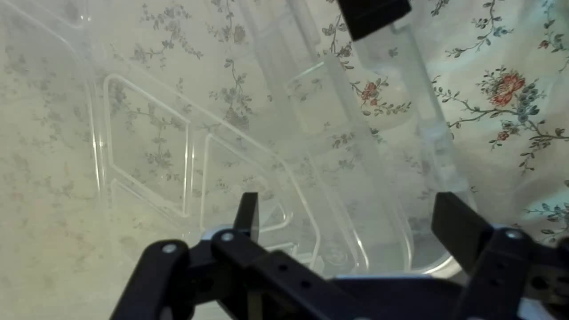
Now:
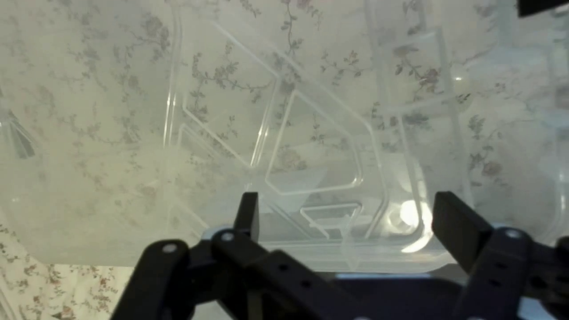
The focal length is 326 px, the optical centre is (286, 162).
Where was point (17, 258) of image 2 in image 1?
out of view
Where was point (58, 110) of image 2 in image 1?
[33, 174]
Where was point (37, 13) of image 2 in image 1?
[0, 86]
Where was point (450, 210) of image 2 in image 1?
on the gripper
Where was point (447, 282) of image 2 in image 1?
on the gripper
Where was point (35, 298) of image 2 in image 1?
out of view
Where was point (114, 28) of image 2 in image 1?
[71, 89]
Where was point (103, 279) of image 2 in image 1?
out of view
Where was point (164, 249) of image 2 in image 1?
on the gripper
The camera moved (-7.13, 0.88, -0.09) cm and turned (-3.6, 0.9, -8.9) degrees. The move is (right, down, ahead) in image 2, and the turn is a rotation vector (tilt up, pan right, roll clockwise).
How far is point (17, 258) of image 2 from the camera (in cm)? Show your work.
Same point in image 1: out of view, so can't triangulate
Estimated depth ≈ 104.3 cm
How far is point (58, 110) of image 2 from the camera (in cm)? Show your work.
Same point in image 1: (33, 174)
Lens distortion: small
With the camera's turn undone = (33, 174) rotated by (3.6, -0.9, 8.9) degrees = (27, 113)
Shift in x = 27 - 58 = -31 px
Pixels from centre = 27 - 286 = -259 px
Depth = (focal length × move right - pixels from centre × move ahead) / shift = (326 × (-7.13) - (-259) × (-0.09)) / (-31) = (-2324.38 - 23.31) / (-31) = -2347.69 / (-31) = 75.7 cm
